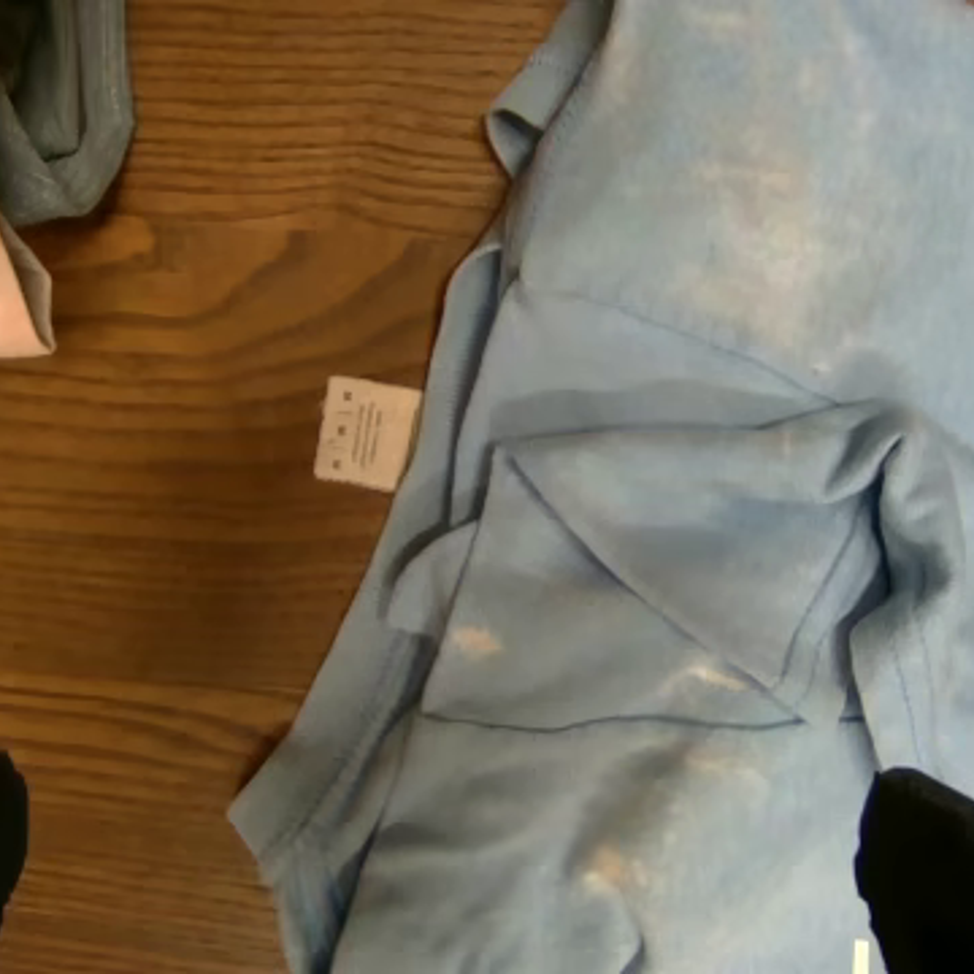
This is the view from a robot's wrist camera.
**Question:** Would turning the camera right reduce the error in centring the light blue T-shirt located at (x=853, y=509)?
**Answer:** yes

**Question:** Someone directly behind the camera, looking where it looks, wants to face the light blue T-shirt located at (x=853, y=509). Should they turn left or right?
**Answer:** right

